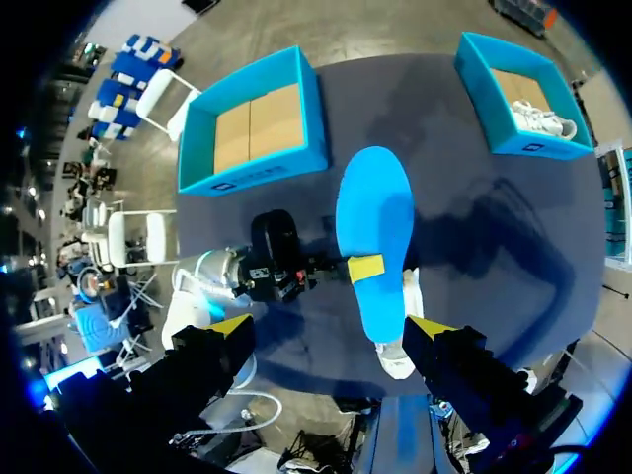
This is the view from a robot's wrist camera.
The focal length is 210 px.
| measured depth of the insole near (374, 232) | 0.226 m |
| distance between the insole near (374, 232) and the spot at (162, 161) | 2.686 m |
| farther one between the spot at (162, 161) and the spot at (373, 359) | The spot at (162, 161) |
| range to the spot at (207, 180) | 0.395 m |
